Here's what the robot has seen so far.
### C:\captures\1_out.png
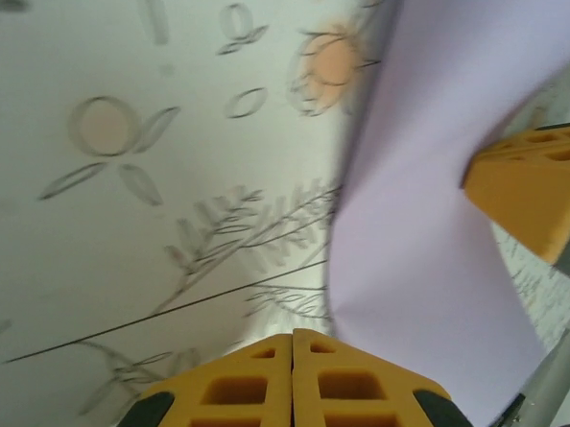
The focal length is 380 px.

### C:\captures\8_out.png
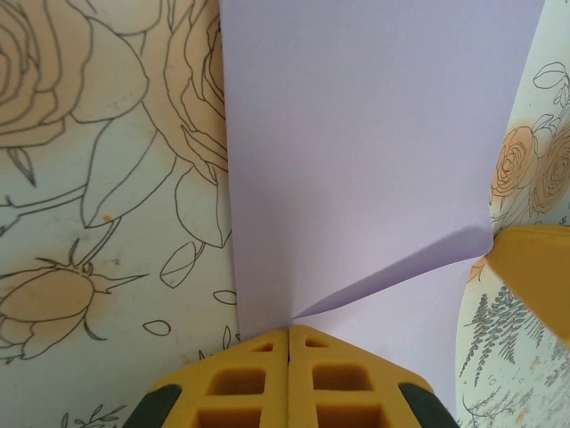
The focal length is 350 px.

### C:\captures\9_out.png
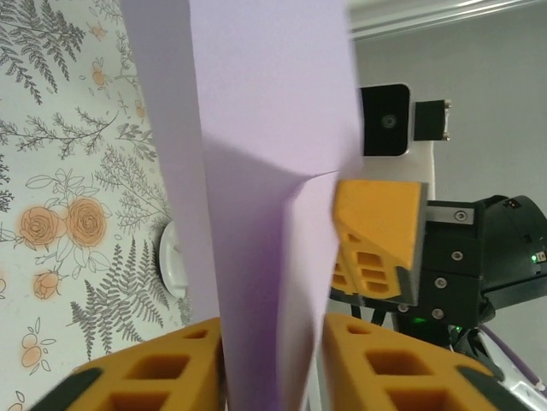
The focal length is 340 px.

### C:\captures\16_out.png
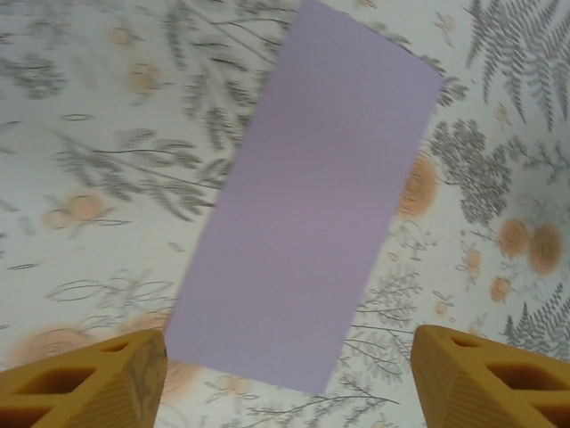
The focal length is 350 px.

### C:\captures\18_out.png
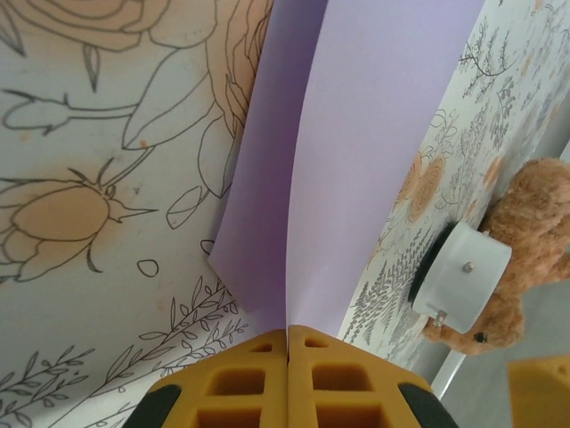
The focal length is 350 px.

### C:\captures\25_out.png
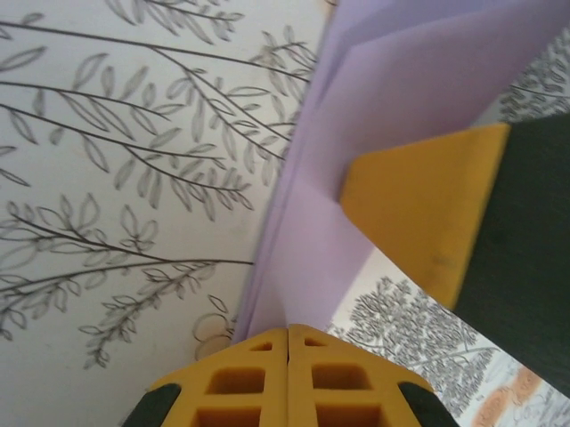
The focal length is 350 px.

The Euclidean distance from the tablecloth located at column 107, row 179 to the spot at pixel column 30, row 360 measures 39 mm.
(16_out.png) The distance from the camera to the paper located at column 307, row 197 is 192 mm.
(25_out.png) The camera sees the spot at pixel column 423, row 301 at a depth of 132 mm.
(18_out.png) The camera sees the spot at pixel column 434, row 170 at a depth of 193 mm.
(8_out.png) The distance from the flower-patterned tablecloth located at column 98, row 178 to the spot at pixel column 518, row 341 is 235 mm.
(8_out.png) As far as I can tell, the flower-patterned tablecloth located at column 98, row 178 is 56 mm from the camera.
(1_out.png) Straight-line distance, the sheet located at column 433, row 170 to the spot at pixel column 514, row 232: 37 mm.
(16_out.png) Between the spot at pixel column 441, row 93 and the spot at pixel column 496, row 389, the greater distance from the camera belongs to the spot at pixel column 441, row 93.
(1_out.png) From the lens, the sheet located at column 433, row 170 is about 132 mm away.
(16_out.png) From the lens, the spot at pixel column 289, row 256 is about 191 mm away.
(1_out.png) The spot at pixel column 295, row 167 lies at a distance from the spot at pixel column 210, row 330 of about 43 mm.
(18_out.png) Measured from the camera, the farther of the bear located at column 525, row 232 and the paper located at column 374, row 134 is the bear.
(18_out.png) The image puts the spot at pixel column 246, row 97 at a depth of 71 mm.
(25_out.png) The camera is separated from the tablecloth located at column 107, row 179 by 68 mm.
